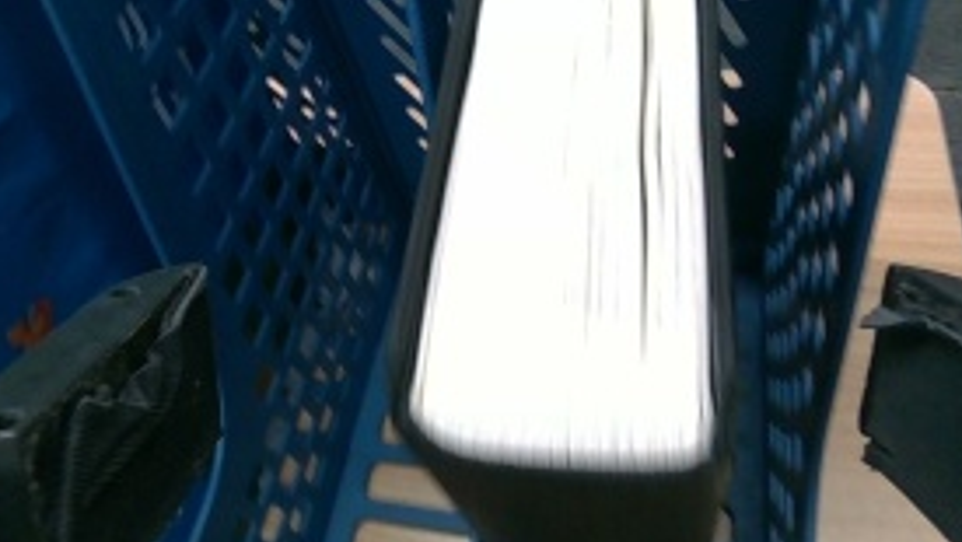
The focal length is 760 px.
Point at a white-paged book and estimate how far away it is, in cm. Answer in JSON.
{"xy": [526, 288], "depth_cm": 9.8}
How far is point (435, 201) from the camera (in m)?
0.11
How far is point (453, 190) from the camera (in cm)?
11.1
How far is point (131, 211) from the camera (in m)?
0.23
